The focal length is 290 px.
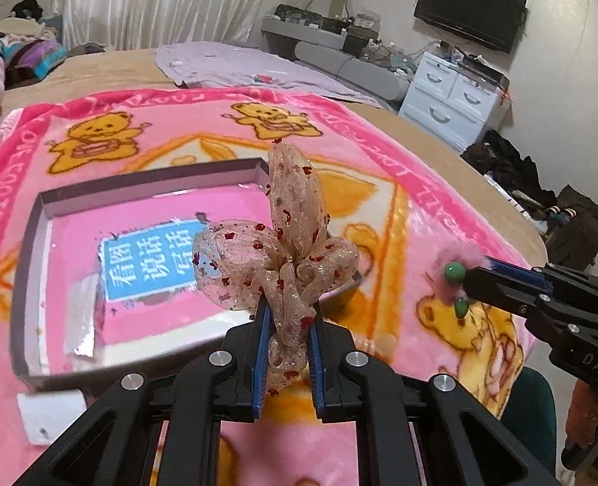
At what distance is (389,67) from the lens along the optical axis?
1691 mm

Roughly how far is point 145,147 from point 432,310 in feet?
1.55

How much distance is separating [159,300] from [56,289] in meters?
0.11

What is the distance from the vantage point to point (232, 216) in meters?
0.33

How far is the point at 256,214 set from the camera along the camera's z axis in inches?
13.55

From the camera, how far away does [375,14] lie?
1742 mm

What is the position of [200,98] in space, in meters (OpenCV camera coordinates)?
(-0.233, -0.346, 0.590)

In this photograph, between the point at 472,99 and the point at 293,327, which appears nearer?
the point at 293,327

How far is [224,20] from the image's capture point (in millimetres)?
2054

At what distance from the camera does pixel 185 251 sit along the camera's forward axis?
270 mm

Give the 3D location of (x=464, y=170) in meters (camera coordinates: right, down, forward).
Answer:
(0.503, -0.215, 0.742)

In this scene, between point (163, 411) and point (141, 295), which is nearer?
point (163, 411)

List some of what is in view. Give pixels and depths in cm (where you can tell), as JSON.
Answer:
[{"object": "blue label", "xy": [153, 268], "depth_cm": 24.6}, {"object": "shallow grey box", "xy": [28, 242]}, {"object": "sheer beige bow hair clip", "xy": [283, 256], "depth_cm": 11.8}, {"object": "white card", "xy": [52, 418]}]

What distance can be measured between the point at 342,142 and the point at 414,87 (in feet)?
4.33

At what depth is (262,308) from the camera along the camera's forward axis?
0.10 metres

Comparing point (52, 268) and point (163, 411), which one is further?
point (52, 268)

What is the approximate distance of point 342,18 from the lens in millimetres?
1988

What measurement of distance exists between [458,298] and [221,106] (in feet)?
2.05
